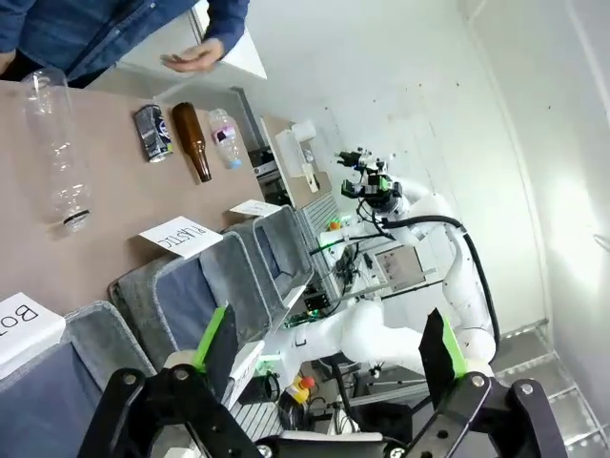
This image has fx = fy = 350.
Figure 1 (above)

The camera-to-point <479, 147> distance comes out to two hundred ninety-three centimetres.
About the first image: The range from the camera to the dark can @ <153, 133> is sixty-one centimetres.
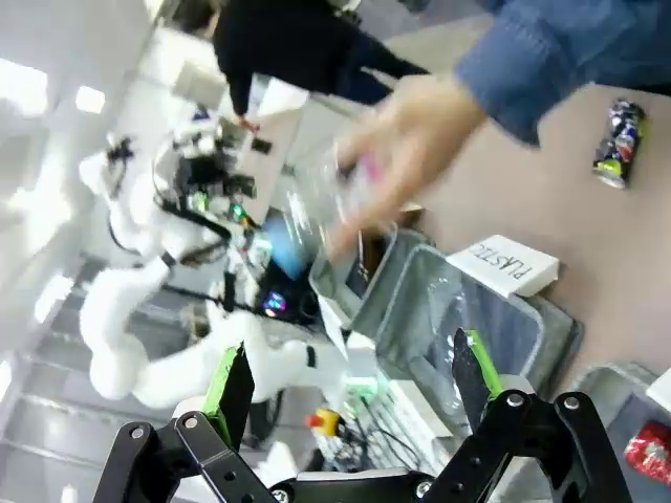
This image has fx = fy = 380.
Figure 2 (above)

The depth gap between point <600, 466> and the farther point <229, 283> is one hundred ninety-two centimetres.
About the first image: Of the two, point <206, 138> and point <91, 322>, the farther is point <206, 138>.
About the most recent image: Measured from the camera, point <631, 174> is thirty-eight centimetres away.
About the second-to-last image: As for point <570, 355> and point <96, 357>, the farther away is point <570, 355>.
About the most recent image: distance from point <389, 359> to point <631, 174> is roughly forty-nine centimetres
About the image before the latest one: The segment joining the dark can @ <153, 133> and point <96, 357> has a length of forty-three centimetres.
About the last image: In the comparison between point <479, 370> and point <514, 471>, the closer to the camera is point <479, 370>.
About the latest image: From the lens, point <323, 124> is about two hundred fourteen centimetres away.
